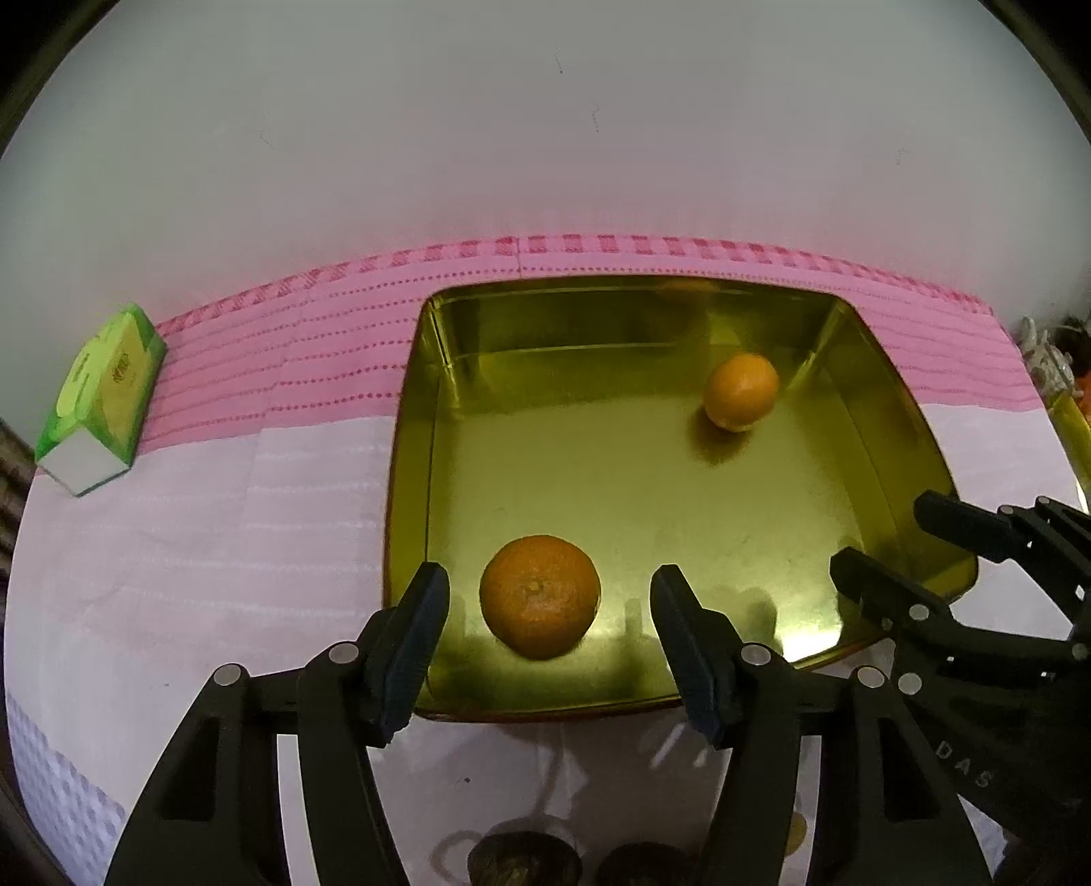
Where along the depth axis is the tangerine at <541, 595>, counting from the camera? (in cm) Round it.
13
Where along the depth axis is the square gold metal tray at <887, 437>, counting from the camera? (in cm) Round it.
18
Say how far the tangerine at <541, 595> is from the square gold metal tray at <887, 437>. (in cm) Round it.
20
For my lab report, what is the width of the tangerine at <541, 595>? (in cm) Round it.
4
